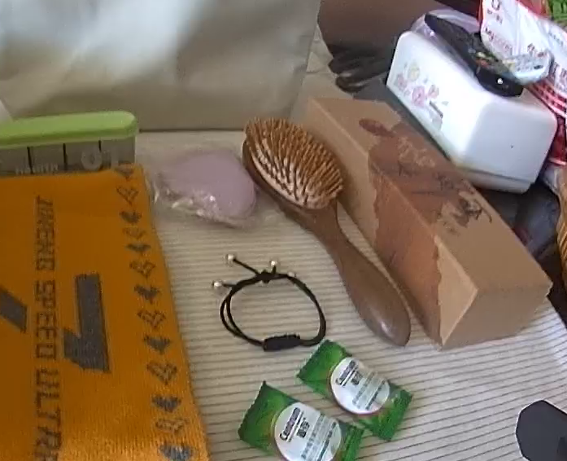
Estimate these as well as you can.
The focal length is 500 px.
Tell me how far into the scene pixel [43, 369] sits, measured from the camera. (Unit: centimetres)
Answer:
20.3
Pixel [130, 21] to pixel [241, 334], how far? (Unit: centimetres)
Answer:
27.2
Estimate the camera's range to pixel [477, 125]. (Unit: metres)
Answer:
0.423
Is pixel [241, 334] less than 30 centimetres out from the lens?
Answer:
Yes.
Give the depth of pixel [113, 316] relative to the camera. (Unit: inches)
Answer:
9.4
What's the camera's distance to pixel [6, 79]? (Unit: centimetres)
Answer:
36.7
